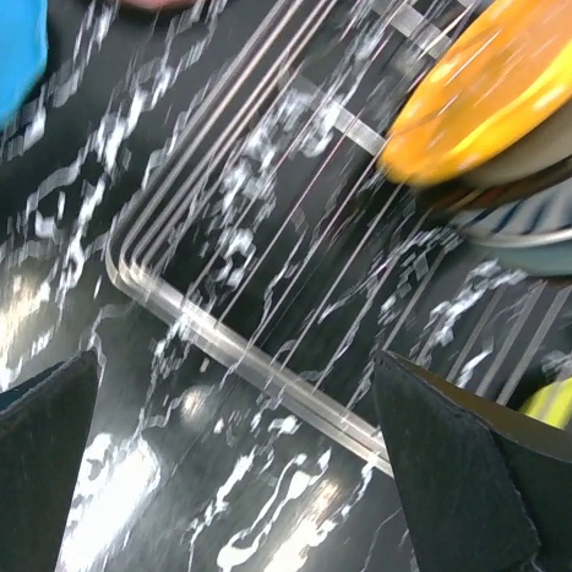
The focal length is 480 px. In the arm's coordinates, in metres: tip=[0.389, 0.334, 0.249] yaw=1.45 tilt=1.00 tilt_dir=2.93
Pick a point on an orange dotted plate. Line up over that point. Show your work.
Orange dotted plate: at (526, 55)
Spot straight below the gripper: (195, 359)
Gap right in the image ≈ 0.175 m
Gap up in the image ≈ 0.166 m
Image right, in the arm's axes = (cos(yaw), sin(yaw)) = (cos(1.45), sin(1.45)) = (0.121, 0.993)
Image up, in the arm's axes = (-sin(yaw), cos(yaw)) = (-0.993, 0.121)
Move = gap right × image right + gap up × image up = 0.175 × (0.121, 0.993) + 0.166 × (-0.993, 0.121) = (-0.144, 0.194) m
Target = tip + move = (0.389, 0.334) + (-0.144, 0.194) = (0.245, 0.528) m
Length of the move = √((-0.144)² + 0.194²) = 0.242 m
Lined up before the move (within 0.02 m)? 0.242 ≥ 0.02, so no
